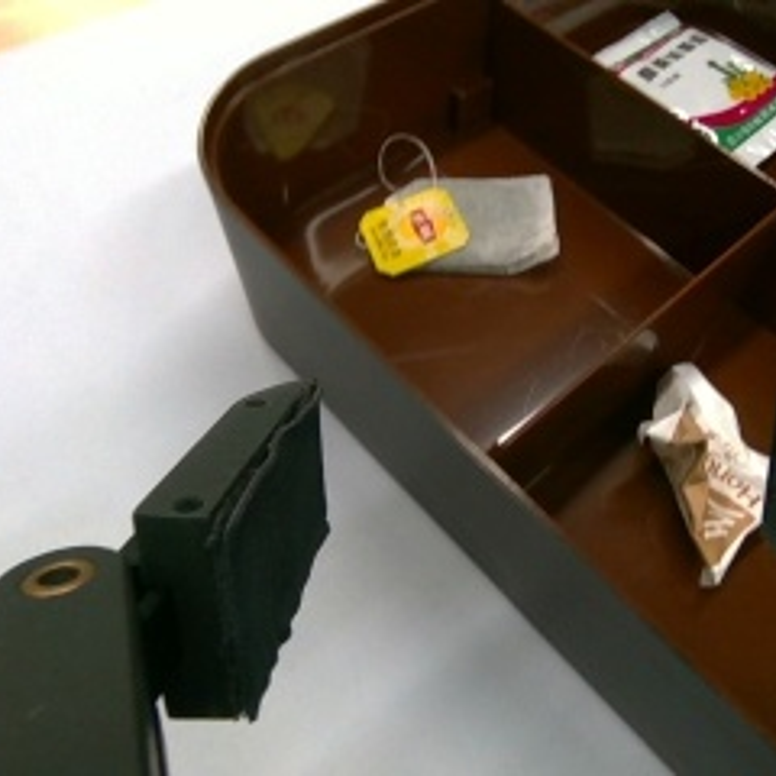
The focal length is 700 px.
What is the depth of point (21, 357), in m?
0.210
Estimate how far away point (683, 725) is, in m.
0.139
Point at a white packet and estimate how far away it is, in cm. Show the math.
Position in the image: (716, 467)
Opposite edges: (673, 370), (741, 541)
Size in pixels = √((741 − 673)² + (541 − 370)²) = 184 px
Actual size ≈ 5.3 cm
Depth = focal length × actual size / size in pixels = 700 × 5.3 / 184 = 20.2 cm
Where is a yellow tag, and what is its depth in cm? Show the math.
Position in the image: (415, 234)
Opposite edges: (370, 248), (456, 210)
Size in pixels = √((456 − 370)² + (248 − 210)²) = 94 px
Actual size ≈ 3.2 cm
Depth = focal length × actual size / size in pixels = 700 × 3.2 / 94 = 23.8 cm
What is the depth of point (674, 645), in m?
0.122
